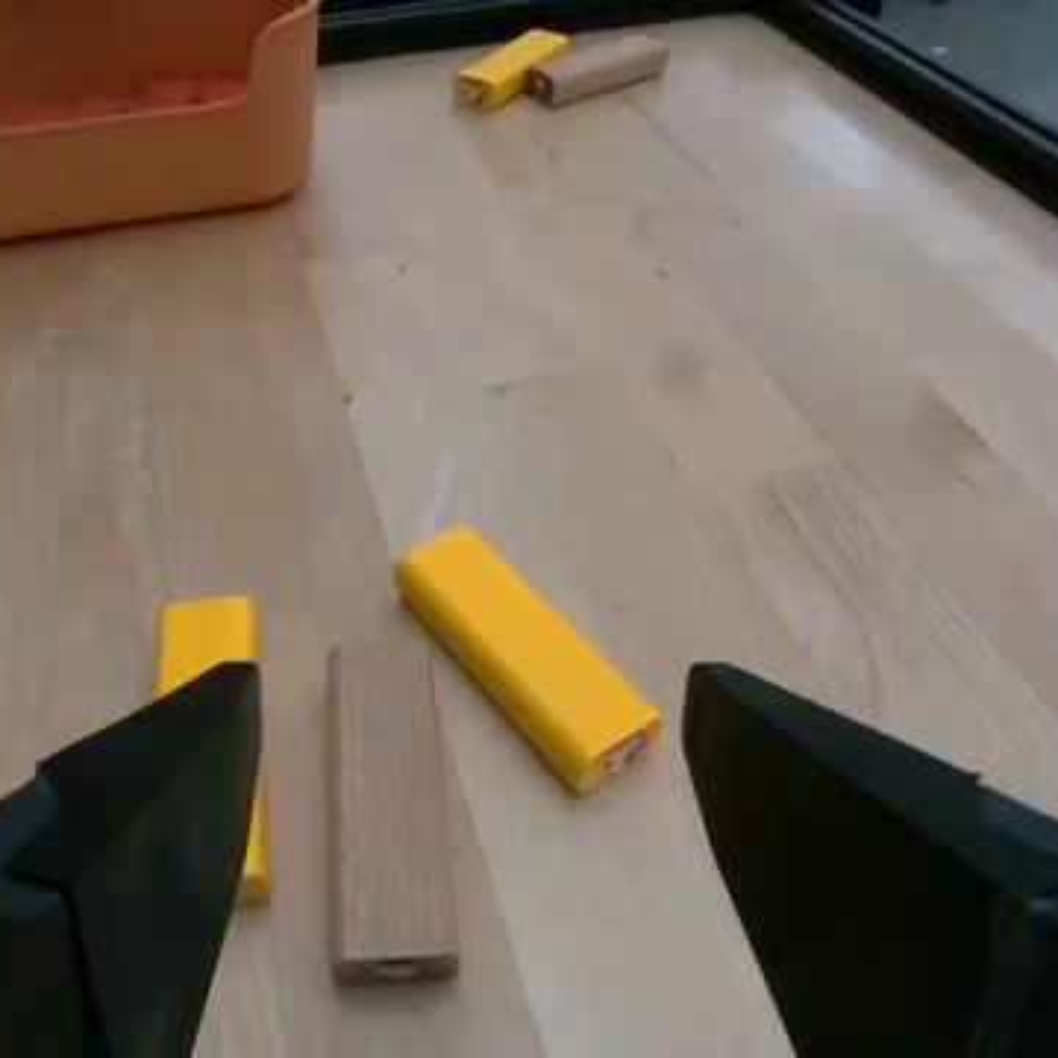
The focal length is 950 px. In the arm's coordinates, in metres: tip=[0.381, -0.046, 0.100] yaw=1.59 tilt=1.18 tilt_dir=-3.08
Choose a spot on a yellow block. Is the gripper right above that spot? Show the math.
Yellow block: pixel (559, 692)
Going straight down, the gripper lands at: (500, 1030)
Gap right in the image ≈ 0.018 m
Gap up in the image ≈ 0.067 m
Image right, in the arm's axes = (cos(yaw), sin(yaw)) = (cos(1.59), sin(1.59)) = (-0.019, 1.000)
Image up, in the arm's axes = (-sin(yaw), cos(yaw)) = (-1.000, -0.019)
Move = gap right × image right + gap up × image up = 0.018 × (-0.019, 1.000) + 0.067 × (-1.000, -0.019) = (-0.067, 0.017) m
Goal = tip + move = (0.381, -0.046) + (-0.067, 0.017) = (0.314, -0.029) m
Distance to move = √((-0.067)² + 0.017²) = 0.069 m
Lined up (within 0.02 m)? 0.069 ≥ 0.02, so no
